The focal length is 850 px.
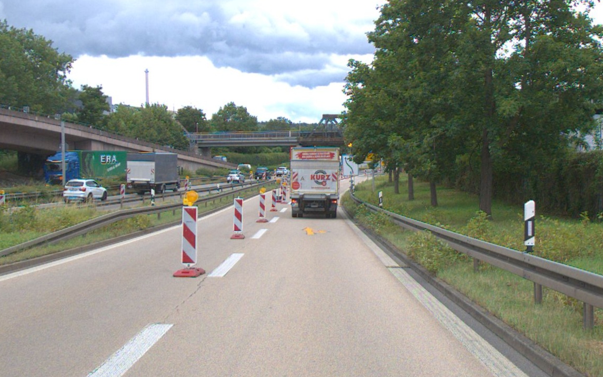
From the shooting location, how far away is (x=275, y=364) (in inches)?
311

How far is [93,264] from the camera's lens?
18.5m

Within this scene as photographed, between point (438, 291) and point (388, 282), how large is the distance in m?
1.58

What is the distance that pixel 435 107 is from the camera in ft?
96.1

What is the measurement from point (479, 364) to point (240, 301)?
528 centimetres

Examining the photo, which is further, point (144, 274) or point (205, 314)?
point (144, 274)

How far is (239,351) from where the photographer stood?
857 cm

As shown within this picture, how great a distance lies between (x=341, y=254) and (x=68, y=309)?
11164mm

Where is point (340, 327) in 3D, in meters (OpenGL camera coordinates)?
(0.47, -1.60, -10.20)

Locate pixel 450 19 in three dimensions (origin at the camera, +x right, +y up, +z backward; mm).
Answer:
(5775, 6238, -32763)

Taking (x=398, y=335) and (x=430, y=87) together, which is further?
(x=430, y=87)

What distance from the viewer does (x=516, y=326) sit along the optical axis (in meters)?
9.43

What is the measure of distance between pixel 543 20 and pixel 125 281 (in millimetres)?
19458

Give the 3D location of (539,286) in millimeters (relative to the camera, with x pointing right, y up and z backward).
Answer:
(2979, -1172, -10558)

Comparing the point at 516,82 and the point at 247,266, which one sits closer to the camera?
the point at 247,266

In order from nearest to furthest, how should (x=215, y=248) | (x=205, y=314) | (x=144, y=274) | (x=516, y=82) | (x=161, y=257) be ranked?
(x=205, y=314), (x=144, y=274), (x=161, y=257), (x=215, y=248), (x=516, y=82)

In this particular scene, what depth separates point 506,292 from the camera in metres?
11.6

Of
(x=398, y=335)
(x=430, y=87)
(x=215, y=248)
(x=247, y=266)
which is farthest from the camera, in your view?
(x=430, y=87)

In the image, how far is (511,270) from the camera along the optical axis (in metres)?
11.6

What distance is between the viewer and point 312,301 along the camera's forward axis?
41.3 feet

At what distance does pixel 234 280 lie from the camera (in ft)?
50.9

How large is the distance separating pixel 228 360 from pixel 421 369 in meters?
1.85

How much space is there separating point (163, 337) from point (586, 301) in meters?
4.56
